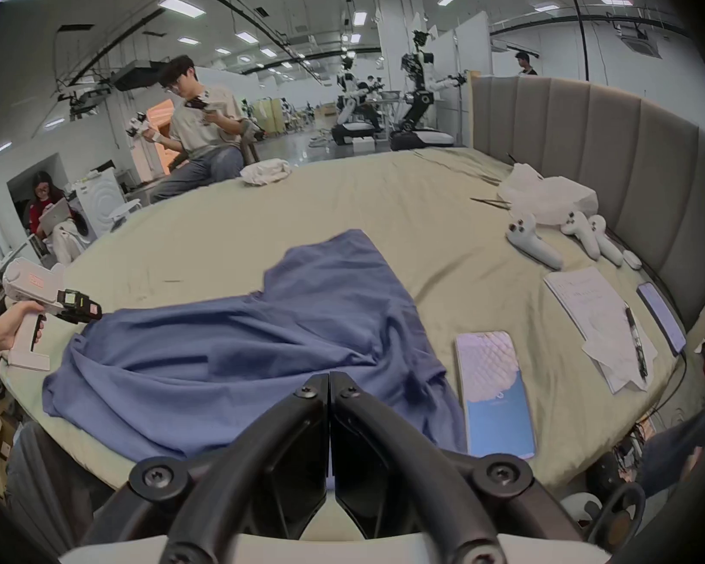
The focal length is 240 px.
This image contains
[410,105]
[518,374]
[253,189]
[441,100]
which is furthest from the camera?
[441,100]

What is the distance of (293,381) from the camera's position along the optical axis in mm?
232

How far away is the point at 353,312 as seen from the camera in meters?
0.301

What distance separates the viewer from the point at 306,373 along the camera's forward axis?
242mm

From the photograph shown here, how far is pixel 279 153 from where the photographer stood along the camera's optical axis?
3.982m

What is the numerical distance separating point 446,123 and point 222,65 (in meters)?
6.271

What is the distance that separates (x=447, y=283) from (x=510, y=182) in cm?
41.3

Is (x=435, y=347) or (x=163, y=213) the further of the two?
(x=163, y=213)

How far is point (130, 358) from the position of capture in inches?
10.05

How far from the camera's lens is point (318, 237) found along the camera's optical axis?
46.0 cm

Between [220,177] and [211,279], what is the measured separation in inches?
38.37

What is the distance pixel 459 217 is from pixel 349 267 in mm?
272

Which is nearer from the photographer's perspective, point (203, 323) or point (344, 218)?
point (203, 323)

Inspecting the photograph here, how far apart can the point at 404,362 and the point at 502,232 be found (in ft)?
1.122

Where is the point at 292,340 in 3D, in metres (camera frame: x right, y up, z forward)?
(-0.067, -0.067, 0.270)

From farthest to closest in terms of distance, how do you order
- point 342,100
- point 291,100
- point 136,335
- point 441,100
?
1. point 291,100
2. point 342,100
3. point 441,100
4. point 136,335

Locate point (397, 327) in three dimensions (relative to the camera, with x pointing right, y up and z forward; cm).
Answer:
(5.1, -5.0, 26.6)

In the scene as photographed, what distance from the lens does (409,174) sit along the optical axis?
69.9cm

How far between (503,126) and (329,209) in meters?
0.742

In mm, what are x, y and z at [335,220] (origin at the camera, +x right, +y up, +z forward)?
(-34, 130, 504)

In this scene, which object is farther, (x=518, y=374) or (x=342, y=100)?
(x=342, y=100)

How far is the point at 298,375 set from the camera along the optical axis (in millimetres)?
242

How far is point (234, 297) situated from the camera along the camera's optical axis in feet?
1.141
